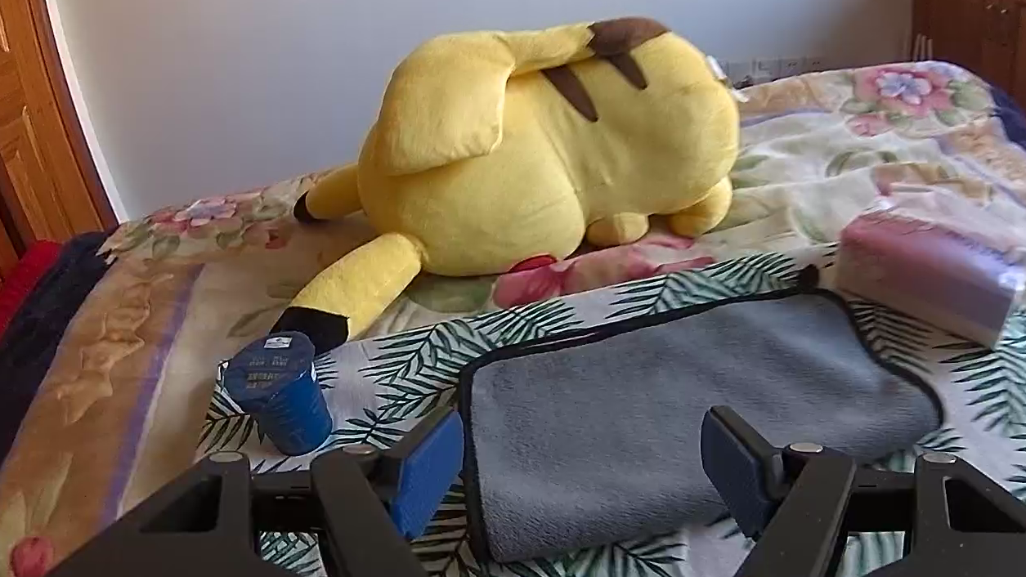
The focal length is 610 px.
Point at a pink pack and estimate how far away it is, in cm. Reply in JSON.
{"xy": [928, 275], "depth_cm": 40.9}
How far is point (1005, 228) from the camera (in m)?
0.553
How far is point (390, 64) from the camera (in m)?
1.427
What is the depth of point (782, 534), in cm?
7.3
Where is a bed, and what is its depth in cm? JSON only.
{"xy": [91, 366], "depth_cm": 43.9}
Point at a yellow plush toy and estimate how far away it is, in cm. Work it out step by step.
Pixel: (547, 154)
Opposite edges: (461, 33), (529, 263)
Apparent span = √((529 − 461)² + (263 − 33)²) = 240 px
Actual span ≈ 22.5 cm
Distance from the camera = focal length × actual span / apparent span = 610 × 22.5 / 240 = 57.2 cm
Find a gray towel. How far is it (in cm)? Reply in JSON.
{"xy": [686, 408], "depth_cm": 37.5}
